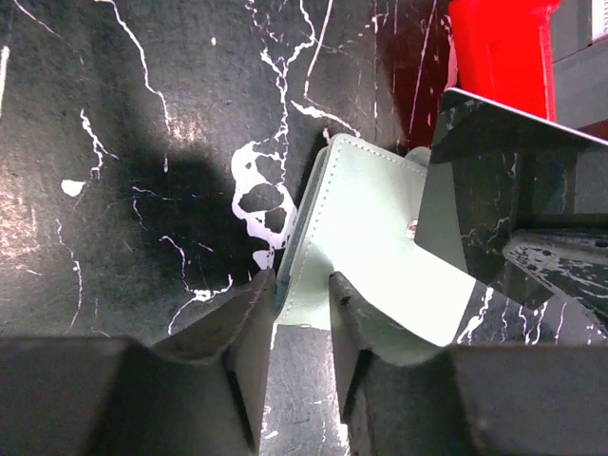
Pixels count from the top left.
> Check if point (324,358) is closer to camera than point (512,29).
no
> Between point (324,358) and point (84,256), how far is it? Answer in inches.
4.5
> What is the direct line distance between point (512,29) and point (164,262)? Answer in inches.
5.5
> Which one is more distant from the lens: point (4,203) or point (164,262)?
point (164,262)
